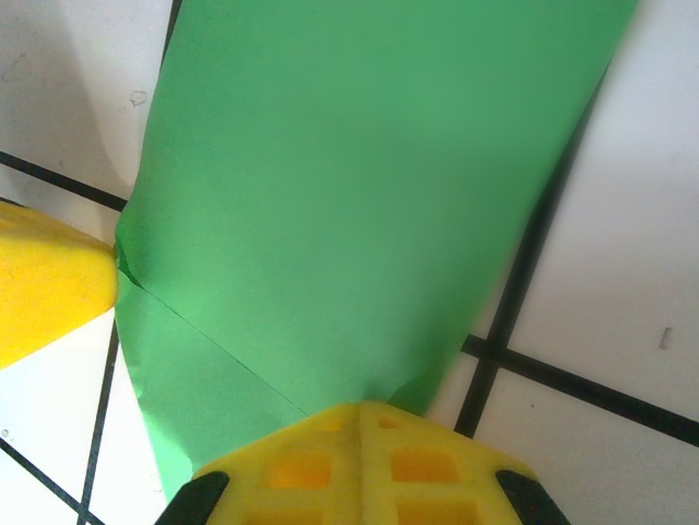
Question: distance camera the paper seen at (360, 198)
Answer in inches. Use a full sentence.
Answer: The paper seen at (360, 198) sits 3.6 inches from the camera.

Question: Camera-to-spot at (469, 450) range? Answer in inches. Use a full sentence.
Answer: The distance from the camera to the spot at (469, 450) is 2.7 inches.

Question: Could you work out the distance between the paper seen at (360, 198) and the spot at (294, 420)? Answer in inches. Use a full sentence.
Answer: The paper seen at (360, 198) and the spot at (294, 420) are 2.1 inches apart.

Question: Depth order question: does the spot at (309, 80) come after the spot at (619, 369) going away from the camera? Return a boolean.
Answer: true

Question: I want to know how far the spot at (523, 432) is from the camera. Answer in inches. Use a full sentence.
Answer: Relative to the camera, the spot at (523, 432) sits at a depth of 3.2 inches.

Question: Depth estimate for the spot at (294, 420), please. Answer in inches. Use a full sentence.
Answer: The camera is separated from the spot at (294, 420) by 4.0 inches.

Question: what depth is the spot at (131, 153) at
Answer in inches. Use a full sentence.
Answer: The distance between the lens and the spot at (131, 153) is 4.7 inches.

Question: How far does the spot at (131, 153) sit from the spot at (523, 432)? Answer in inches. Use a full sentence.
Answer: The Euclidean distance from the spot at (523, 432) to the spot at (131, 153) measures 4.7 inches.

